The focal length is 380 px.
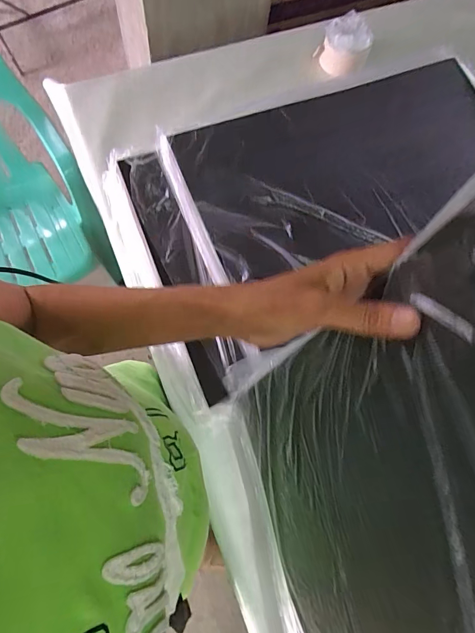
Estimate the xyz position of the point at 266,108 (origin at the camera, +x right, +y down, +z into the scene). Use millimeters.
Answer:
(43, -326, 599)

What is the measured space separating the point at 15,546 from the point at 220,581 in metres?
1.295

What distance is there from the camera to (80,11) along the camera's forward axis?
214.6 cm

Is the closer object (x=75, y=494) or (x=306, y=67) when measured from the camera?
(x=75, y=494)

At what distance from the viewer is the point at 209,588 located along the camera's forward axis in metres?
1.217

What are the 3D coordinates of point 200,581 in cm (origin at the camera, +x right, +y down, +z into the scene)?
(-12.2, 84.7, 122.0)

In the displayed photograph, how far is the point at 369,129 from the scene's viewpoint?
66.1cm

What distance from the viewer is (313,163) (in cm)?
62.7

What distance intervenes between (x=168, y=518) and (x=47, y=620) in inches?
4.50

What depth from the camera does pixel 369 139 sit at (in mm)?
667

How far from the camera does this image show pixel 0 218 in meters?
1.232

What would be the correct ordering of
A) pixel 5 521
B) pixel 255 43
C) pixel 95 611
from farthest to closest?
pixel 255 43 > pixel 95 611 > pixel 5 521

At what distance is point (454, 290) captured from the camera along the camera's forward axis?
0.652 ft

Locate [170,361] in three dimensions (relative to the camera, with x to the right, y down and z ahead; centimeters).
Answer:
(-9.0, 5.9, 49.7)

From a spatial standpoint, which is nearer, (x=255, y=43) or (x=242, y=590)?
(x=242, y=590)

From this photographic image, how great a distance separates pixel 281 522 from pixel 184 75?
2.396 ft

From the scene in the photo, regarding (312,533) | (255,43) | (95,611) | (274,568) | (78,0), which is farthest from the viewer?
(78,0)

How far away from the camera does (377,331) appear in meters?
0.232

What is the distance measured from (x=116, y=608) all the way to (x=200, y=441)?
0.949 feet

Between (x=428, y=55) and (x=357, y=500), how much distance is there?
2.356ft

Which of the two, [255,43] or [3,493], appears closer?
[3,493]

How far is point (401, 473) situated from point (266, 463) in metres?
0.176

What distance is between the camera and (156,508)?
0.252 metres
